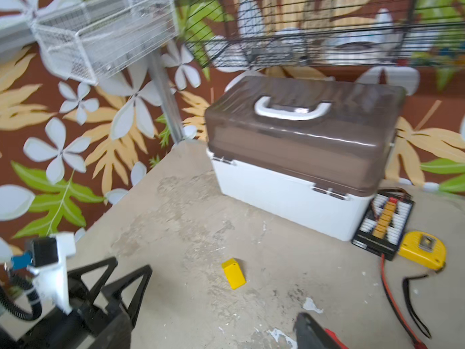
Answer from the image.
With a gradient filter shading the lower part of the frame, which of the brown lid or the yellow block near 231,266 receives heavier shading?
The yellow block
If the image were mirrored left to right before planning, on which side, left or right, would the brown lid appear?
Left
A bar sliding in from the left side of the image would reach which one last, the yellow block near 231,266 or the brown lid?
The brown lid
